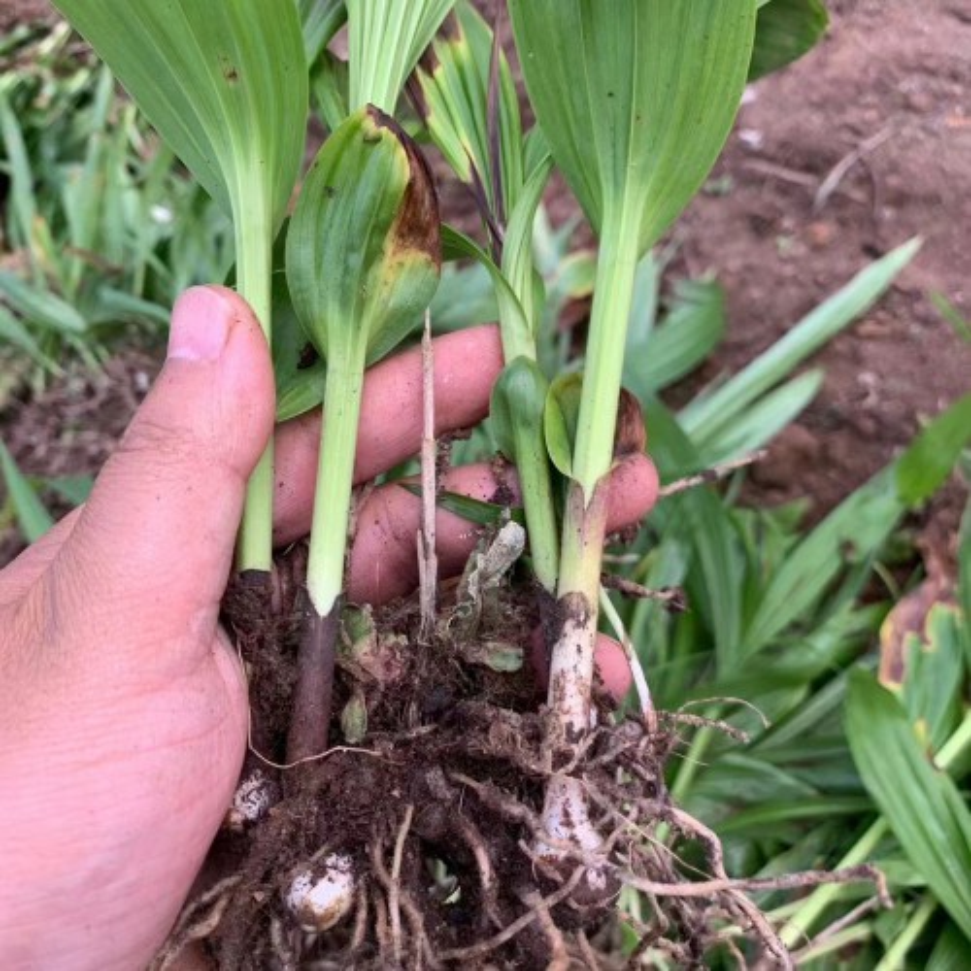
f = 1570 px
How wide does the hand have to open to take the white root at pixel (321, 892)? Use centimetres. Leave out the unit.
1.2

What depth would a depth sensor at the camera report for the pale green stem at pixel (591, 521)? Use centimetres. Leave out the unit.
29.4

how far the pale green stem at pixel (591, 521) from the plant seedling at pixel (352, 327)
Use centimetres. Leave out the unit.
5.7

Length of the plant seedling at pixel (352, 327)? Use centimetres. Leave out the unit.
12.0

